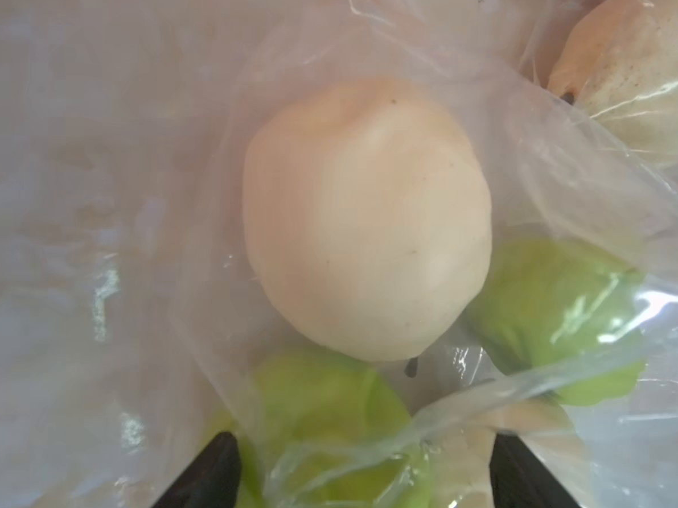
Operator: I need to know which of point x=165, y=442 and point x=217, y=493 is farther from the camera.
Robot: Between point x=165, y=442 and point x=217, y=493, the more distant from the lens is point x=165, y=442.
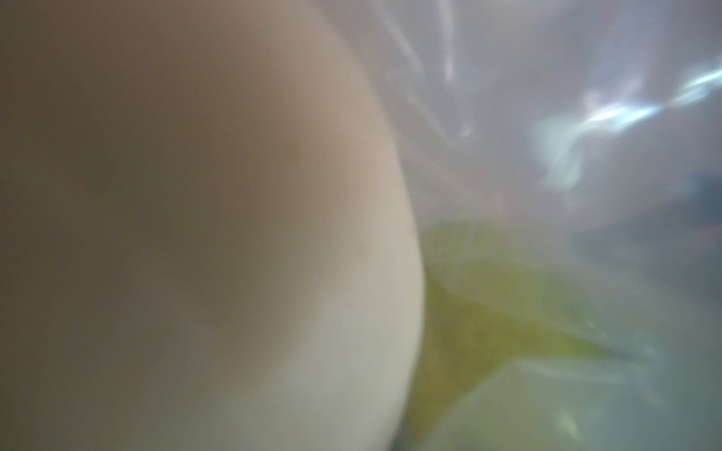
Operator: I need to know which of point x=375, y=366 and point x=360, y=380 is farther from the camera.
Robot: Between point x=375, y=366 and point x=360, y=380, the more distant from the lens is point x=375, y=366.
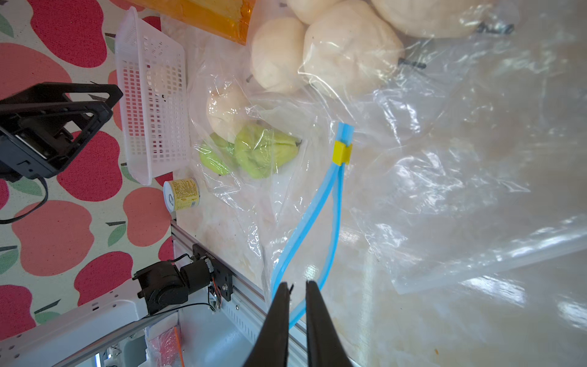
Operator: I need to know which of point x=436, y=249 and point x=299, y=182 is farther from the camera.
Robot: Between point x=436, y=249 and point x=299, y=182, the more distant from the lens is point x=299, y=182.
